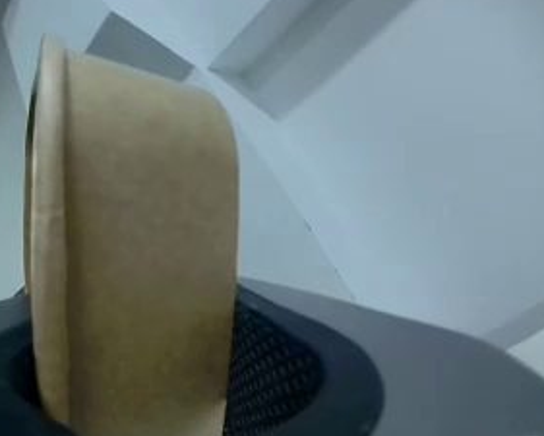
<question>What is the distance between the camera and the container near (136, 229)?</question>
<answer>The container near (136, 229) sits about 7.2 cm away.</answer>
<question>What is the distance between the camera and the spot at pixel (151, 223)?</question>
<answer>The spot at pixel (151, 223) sits about 7.6 cm away.</answer>
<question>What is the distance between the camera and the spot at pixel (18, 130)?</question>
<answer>The spot at pixel (18, 130) sits about 93.3 cm away.</answer>
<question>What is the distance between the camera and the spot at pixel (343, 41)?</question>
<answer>The spot at pixel (343, 41) sits about 52.5 cm away.</answer>
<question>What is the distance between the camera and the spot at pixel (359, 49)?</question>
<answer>The spot at pixel (359, 49) sits about 52.1 cm away.</answer>
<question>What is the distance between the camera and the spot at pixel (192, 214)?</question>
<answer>The spot at pixel (192, 214) sits about 8.7 cm away.</answer>
